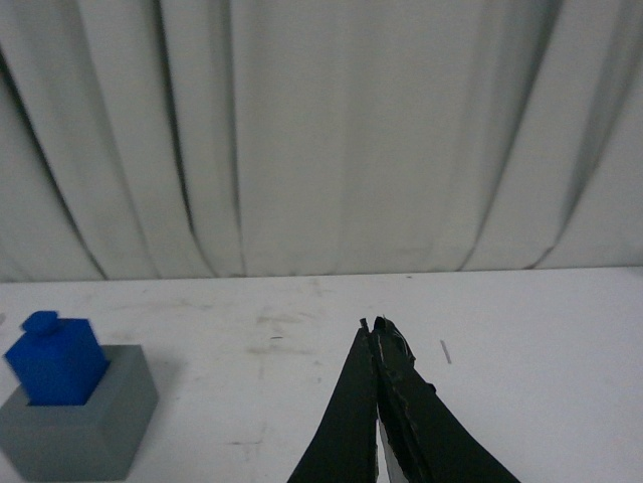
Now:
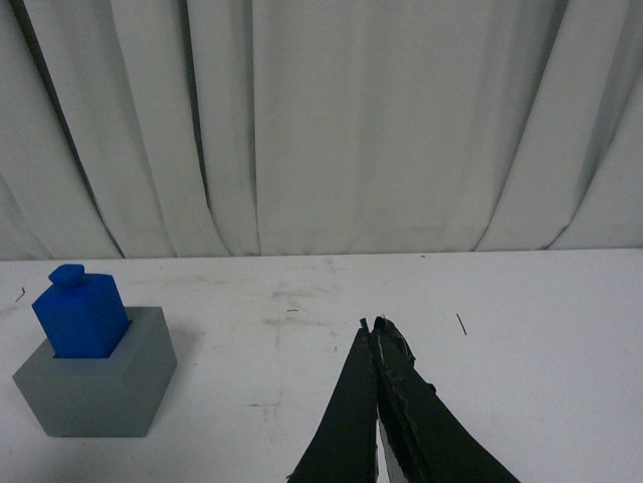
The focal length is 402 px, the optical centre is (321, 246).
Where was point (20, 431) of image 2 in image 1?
out of view
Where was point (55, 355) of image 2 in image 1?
[30, 402]
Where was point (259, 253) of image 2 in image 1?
[244, 274]
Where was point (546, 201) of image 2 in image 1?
[531, 223]
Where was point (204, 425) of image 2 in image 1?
[185, 465]
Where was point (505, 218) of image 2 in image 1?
[491, 240]
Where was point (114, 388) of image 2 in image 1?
[90, 437]
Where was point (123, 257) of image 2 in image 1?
[105, 278]
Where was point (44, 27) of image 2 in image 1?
[16, 55]
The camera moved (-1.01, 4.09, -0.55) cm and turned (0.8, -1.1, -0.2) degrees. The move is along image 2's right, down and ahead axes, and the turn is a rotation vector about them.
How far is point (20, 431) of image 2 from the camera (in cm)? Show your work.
Same point in image 1: out of view, so can't triangulate
Depth by eye ~ 36.9 cm
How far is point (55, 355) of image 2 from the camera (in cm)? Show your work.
Same point in image 1: (30, 402)
Lens distortion: small
Corrected for the turn = (30, 402) rotated by (-0.8, 1.1, 0.2) degrees = (40, 405)
Shift in y = 405 - 355 = 50 px
Pixels from centre = 405 - 246 = 159 px
Depth = (focal length * move down - pixels from centre * move ahead) / shift = (402 * 4.09 - 159 * (-0.55)) / 50 = (1644.18 - (-87.45)) / 50 = 1731.63 / 50 = 34.6 cm
